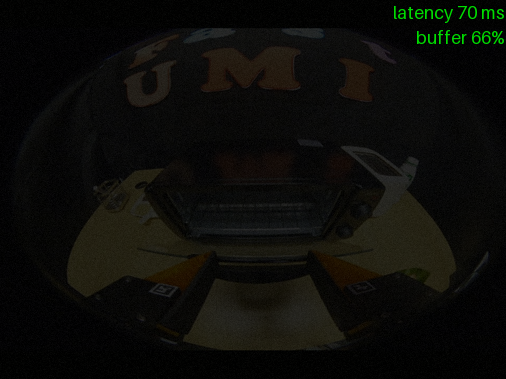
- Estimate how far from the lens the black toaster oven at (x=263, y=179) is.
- 22.9cm.
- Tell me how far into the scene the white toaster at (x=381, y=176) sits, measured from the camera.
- 29.7cm.
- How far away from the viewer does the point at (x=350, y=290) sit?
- 6.6cm.
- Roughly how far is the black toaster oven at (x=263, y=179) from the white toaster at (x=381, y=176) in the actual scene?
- 27.3cm.
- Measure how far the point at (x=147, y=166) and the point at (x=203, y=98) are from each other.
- 52.2cm.
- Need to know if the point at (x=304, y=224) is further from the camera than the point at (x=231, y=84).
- No.
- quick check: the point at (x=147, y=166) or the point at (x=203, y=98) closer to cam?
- The point at (x=203, y=98).
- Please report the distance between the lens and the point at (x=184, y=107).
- 57.1cm.
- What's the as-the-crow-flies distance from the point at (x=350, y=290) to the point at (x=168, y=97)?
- 78.9cm.
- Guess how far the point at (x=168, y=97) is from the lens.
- 53.6cm.
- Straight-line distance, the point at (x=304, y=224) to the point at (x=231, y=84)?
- 57.0cm.
